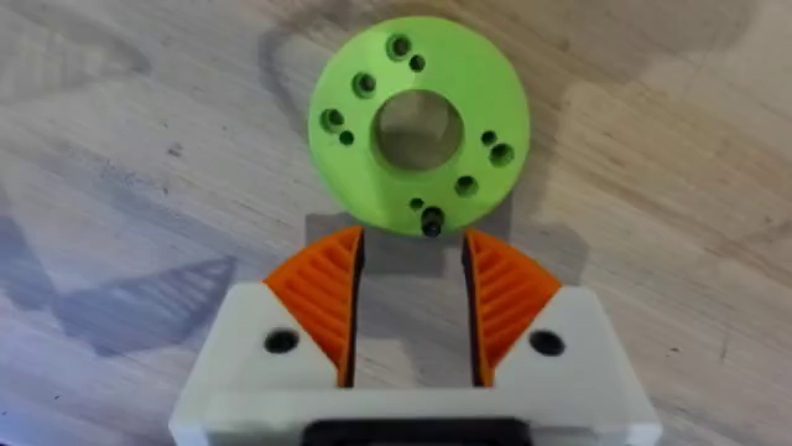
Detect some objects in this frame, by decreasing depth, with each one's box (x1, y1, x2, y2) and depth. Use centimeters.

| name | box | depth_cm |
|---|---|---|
| black screw | [421, 207, 444, 238] | 19.6 |
| green plastic ring | [308, 17, 530, 237] | 17.2 |

